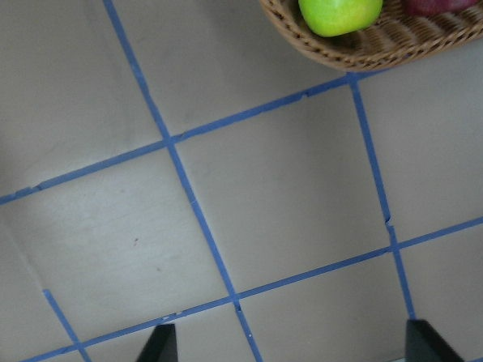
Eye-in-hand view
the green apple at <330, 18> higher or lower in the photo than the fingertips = higher
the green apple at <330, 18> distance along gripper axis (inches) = 8.5
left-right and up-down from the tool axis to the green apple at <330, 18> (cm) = right: 5.2 / up: 20.0
